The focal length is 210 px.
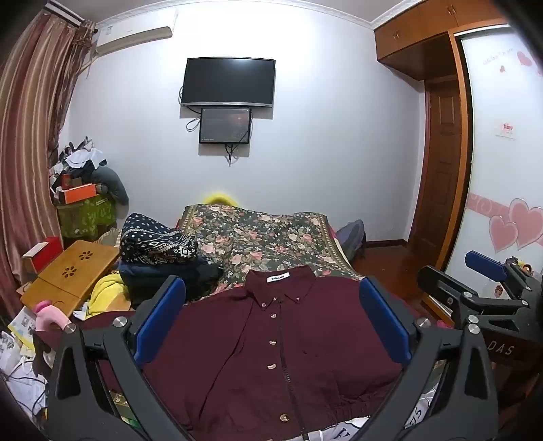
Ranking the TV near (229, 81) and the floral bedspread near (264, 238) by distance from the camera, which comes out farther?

The TV.

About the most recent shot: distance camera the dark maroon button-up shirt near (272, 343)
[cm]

34.0 centimeters.

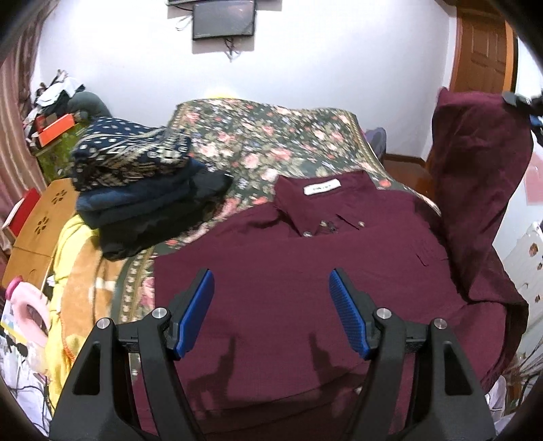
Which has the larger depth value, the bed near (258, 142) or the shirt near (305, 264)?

The bed.

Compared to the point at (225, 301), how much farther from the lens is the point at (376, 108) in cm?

114.3 centimeters.

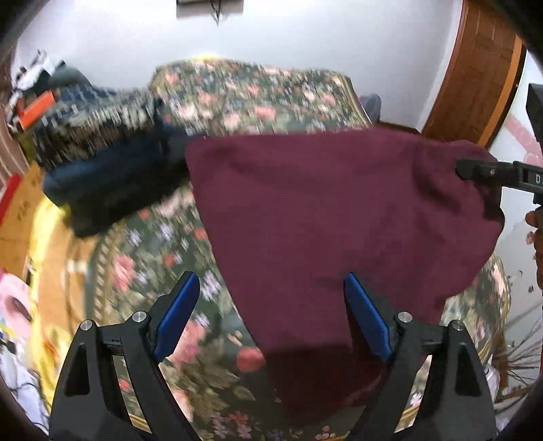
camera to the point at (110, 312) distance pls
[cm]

19.0 centimeters.

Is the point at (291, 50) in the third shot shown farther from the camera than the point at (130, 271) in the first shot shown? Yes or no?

Yes.

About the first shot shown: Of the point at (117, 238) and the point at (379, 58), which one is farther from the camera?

The point at (379, 58).

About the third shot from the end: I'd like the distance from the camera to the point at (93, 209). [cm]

110.2 centimeters.

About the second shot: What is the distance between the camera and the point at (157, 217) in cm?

31.5 centimeters.

